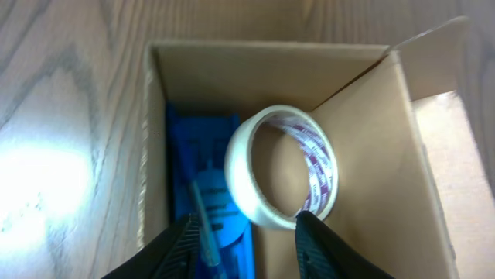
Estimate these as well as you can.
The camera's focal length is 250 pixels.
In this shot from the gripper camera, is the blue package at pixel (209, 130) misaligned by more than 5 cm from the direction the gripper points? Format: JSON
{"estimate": false}
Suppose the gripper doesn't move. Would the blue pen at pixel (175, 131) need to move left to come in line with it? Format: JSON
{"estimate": false}
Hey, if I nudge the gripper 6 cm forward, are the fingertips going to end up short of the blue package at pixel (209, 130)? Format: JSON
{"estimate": true}
